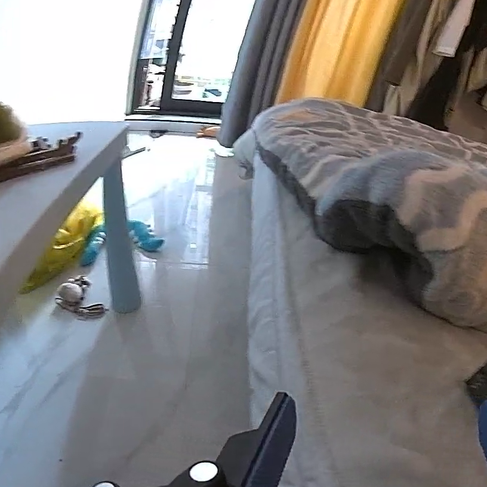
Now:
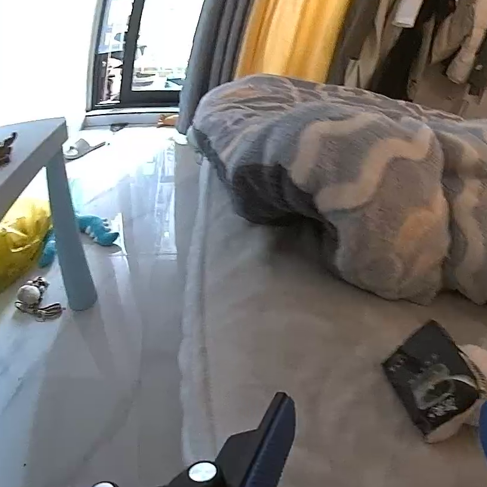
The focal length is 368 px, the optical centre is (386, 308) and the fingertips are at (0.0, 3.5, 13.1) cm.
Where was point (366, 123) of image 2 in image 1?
[460, 175]
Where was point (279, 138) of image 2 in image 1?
[384, 180]
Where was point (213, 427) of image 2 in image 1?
[323, 433]
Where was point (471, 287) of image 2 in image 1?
out of view
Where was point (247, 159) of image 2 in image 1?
[350, 194]
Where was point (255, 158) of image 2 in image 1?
[360, 195]
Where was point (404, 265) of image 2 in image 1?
[482, 299]
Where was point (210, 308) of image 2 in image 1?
[307, 326]
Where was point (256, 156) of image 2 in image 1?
[360, 193]
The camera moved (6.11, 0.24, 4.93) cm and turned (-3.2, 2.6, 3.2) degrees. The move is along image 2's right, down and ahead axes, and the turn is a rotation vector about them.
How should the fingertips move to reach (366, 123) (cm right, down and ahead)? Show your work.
Match in image 1: (460, 175)
Lens distortion: too large to triangulate
Depth ≈ 26.1 cm
Right of the camera ≈ -1.5 cm
Down from the camera ≈ -14.4 cm
From the fingertips = (right, down, depth) − fingertips = (-1.5, -14.4, 26.1) − (0.0, 3.5, 13.1) = (-1.5, -17.9, 13.0) cm
Between the fingers? no
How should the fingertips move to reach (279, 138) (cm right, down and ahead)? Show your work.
Match in image 1: (384, 180)
Lens distortion: too large to triangulate
Depth ≈ 25.0 cm
Right of the camera ≈ -8.2 cm
Down from the camera ≈ -12.9 cm
From the fingertips = (right, down, depth) − fingertips = (-8.2, -12.9, 25.0) − (0.0, 3.5, 13.1) = (-8.2, -16.4, 11.9) cm
Between the fingers? no
